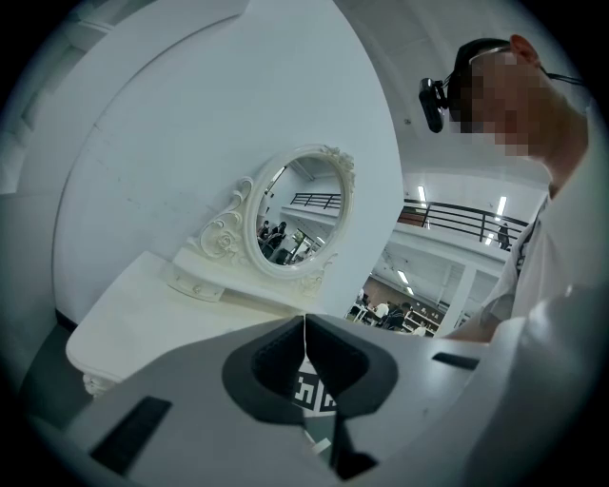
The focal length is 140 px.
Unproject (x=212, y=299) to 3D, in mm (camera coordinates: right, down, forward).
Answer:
(-298, 179, 406)

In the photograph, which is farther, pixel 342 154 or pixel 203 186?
pixel 342 154

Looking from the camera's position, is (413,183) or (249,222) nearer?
(249,222)

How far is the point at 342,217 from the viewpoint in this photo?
2.622 feet

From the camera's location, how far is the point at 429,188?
3.461 metres

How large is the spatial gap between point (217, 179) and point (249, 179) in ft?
0.410

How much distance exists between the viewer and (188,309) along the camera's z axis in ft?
1.019

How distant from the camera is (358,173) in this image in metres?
0.772

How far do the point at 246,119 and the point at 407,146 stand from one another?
4.764m

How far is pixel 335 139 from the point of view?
633 millimetres

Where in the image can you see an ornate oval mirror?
(295,209)

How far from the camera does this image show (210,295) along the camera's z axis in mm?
398

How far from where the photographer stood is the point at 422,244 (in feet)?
7.890

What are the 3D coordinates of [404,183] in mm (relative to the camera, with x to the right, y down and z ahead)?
(3366, -2059, 4015)

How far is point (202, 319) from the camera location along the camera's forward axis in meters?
0.316

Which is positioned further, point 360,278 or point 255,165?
point 360,278

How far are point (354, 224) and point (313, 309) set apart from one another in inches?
22.06

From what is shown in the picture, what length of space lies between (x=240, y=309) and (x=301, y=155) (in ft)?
2.149
